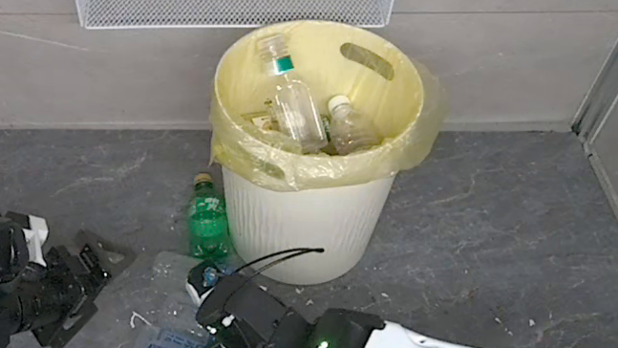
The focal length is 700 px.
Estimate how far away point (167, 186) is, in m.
1.15
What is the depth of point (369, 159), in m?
0.79
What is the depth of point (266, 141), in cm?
79.9
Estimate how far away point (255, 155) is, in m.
0.80
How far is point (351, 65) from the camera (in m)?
0.97
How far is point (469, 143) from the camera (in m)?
1.22
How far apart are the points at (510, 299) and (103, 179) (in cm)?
66.3
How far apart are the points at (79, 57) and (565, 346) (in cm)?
85.4
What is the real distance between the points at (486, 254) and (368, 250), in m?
0.18
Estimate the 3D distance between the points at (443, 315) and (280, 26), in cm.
47.4
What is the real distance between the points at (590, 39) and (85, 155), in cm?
86.1
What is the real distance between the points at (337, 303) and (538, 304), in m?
0.29
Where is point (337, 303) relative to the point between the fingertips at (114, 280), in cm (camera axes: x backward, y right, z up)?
-19.1, 29.7, -5.8
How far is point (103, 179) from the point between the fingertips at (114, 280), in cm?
36.7
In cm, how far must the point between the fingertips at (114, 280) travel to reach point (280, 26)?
41.5
